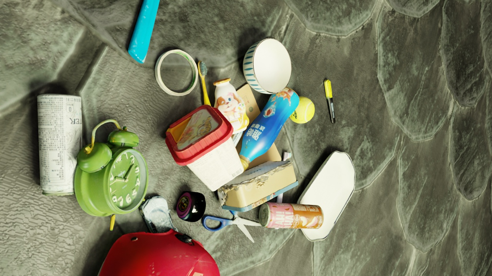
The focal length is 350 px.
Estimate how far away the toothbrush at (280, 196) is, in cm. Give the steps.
Edges: (287, 152), (276, 229)
Real size parallel to the image plane: about 19.0 cm
Apparent size = sqrt((287 - 276)^2 + (229 - 152)^2) = 78 px
Distance = focal length * real size / apparent size = 350 * 19.0 / 78 = 85.3 cm
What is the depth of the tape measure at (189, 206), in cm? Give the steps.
Edges: (190, 191), (190, 222)
Real size parallel to the image plane: about 5.9 cm
Apparent size = 222 - 191 = 31 px
Distance = focal length * real size / apparent size = 350 * 5.9 / 31 = 66.6 cm
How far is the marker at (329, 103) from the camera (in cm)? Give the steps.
Edges: (326, 79), (333, 123)
Real size parallel to the image plane: about 12.3 cm
Apparent size = sqrt((333 - 326)^2 + (123 - 79)^2) = 45 px
Distance = focal length * real size / apparent size = 350 * 12.3 / 45 = 95.7 cm
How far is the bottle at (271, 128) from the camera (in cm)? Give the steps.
Edges: (294, 91), (241, 164)
Real size parallel to the image plane: about 19.7 cm
Apparent size = sqrt((294 - 241)^2 + (164 - 91)^2) = 90 px
Distance = focal length * real size / apparent size = 350 * 19.7 / 90 = 76.6 cm
